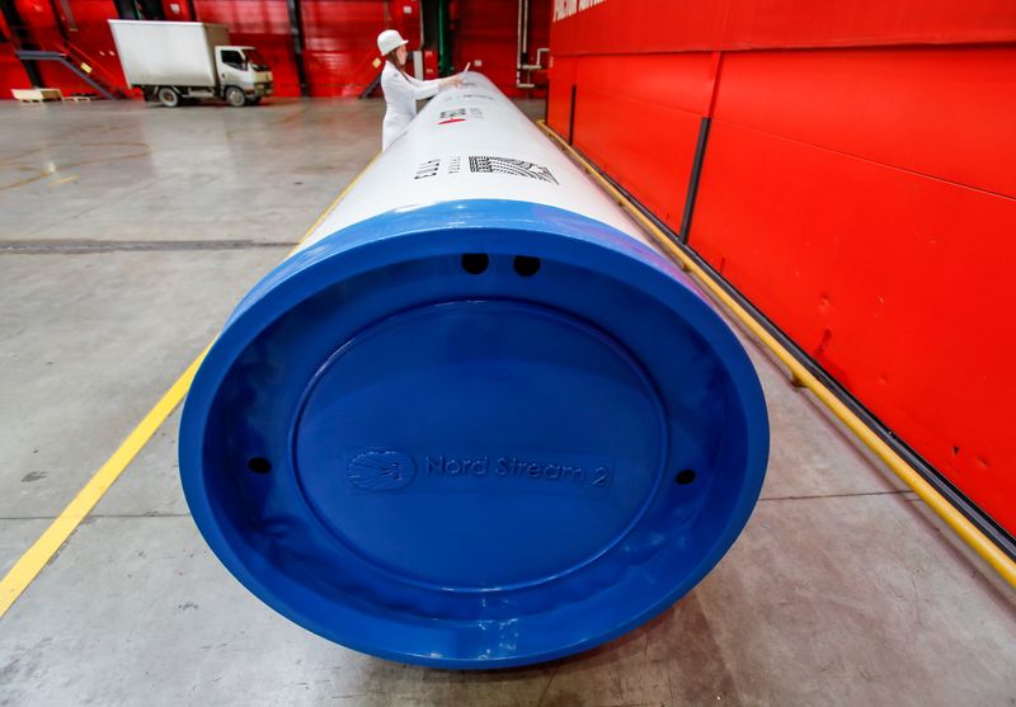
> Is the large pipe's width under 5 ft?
yes
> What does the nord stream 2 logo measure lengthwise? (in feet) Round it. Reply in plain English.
Maybe 2 ft.
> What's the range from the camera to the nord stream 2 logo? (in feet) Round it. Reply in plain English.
4 ft, roughly.
